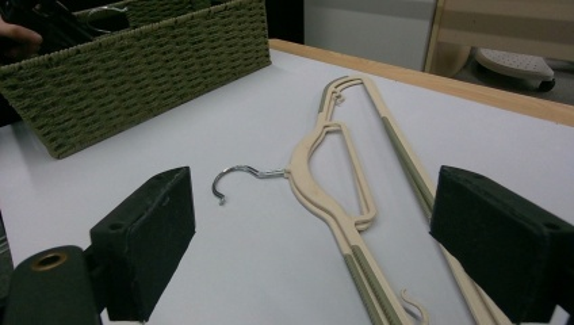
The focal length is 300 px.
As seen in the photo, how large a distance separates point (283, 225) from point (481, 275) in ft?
0.629

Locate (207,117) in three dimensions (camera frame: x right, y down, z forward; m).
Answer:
(-0.113, -0.065, 0.424)

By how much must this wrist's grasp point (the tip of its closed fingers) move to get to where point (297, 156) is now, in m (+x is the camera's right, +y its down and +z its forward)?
(0.003, -0.013, 0.211)

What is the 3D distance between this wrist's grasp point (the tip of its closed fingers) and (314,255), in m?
0.141

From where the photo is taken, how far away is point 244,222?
0.269 m

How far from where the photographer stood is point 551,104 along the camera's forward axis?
39.7 centimetres

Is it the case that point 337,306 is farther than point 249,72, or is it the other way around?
point 249,72

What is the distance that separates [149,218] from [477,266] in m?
0.087

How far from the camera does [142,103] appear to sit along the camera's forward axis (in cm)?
42.0

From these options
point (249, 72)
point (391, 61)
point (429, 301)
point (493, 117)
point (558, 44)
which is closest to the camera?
point (429, 301)

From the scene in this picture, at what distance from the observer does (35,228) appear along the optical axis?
0.289m

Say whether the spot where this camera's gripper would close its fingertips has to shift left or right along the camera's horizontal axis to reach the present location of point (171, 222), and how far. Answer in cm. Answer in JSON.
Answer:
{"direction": "left", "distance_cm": 4.0}

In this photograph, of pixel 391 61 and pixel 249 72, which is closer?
pixel 249 72

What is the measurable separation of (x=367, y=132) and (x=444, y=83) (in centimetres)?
21.7

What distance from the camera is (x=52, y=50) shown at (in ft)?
1.256

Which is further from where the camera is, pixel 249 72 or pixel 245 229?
pixel 249 72

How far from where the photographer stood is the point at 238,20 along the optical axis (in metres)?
0.472

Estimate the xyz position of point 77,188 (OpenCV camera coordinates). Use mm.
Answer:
(-235, 30, 329)

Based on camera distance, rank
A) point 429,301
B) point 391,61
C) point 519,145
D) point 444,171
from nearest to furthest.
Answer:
1. point 444,171
2. point 429,301
3. point 519,145
4. point 391,61

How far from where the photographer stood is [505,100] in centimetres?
41.6

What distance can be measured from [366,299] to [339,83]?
0.329 m

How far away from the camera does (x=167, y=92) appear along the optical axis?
0.438 m

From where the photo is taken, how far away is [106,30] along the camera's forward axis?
56.3 cm

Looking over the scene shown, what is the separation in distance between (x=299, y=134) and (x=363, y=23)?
1.373 m

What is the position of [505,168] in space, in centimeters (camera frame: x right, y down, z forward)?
(21.4, 0.6, 28.5)

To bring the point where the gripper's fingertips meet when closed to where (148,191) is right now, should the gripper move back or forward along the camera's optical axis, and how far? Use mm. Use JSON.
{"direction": "back", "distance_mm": 36}

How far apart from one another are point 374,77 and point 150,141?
0.347 m
